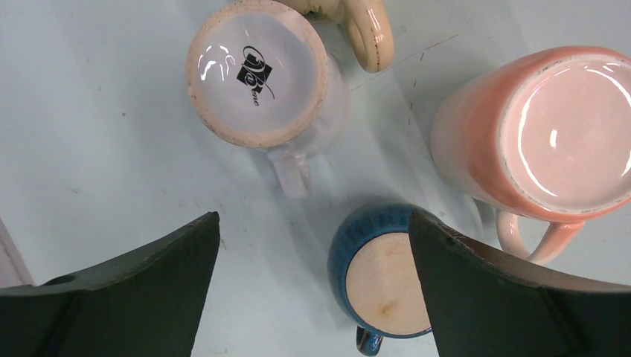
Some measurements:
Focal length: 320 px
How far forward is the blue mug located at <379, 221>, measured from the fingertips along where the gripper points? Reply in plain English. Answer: The forward offset of the blue mug located at <379, 221> from the gripper's fingertips along the gripper's axis is 0.8 inches.
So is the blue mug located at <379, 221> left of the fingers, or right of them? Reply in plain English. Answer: With respect to the fingers, the blue mug located at <379, 221> is located on the right.
